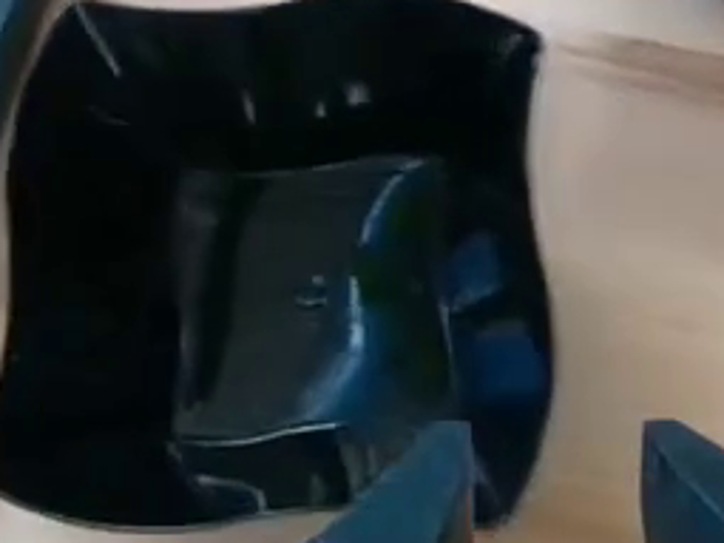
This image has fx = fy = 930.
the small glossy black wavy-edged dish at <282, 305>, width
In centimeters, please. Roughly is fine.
10 cm
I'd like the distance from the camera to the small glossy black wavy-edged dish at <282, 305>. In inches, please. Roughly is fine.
7 in
